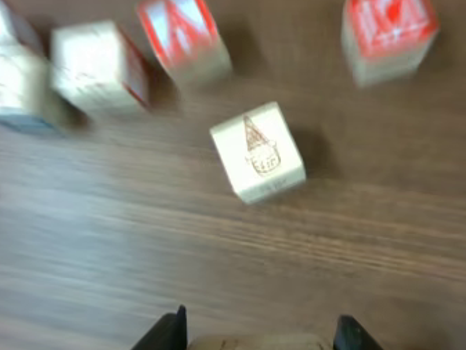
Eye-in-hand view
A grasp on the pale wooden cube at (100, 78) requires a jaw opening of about 1.7 inches.
